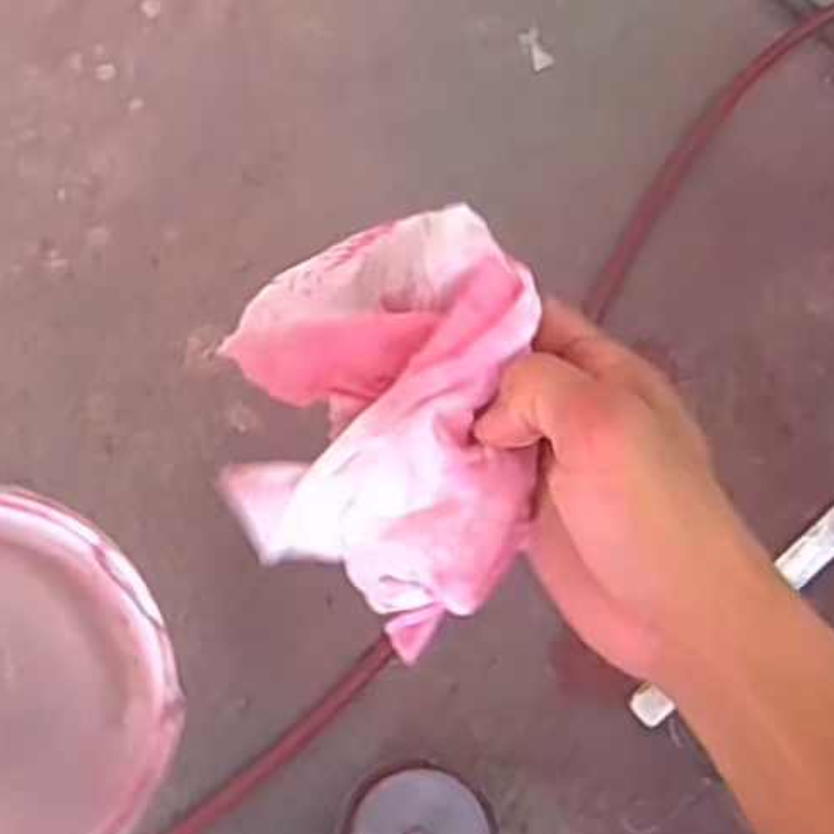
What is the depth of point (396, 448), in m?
0.344
